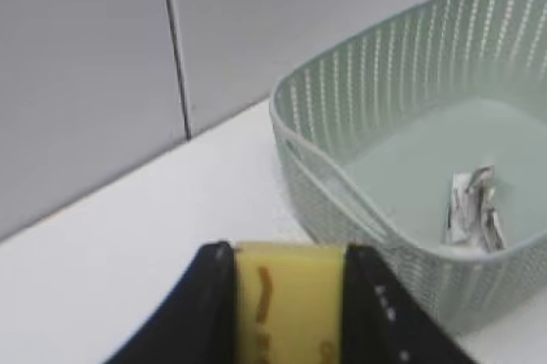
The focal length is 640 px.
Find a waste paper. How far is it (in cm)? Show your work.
Position in the image: (473, 209)
Endpoints: (447, 215), (495, 208)
Span in pixels = sqrt((495 - 447)^2 + (215 - 208)^2) = 49 px
Physical span ≈ 2.5 cm
Depth = focal length * physical span / span in pixels = 640 * 2.5 / 49 = 32.7 cm
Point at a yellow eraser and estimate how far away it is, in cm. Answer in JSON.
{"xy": [286, 351], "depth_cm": 10.8}
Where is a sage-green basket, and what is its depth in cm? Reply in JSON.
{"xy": [378, 112], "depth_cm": 39.4}
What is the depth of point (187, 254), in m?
0.348
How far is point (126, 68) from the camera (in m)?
0.354
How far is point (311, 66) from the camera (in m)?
0.334
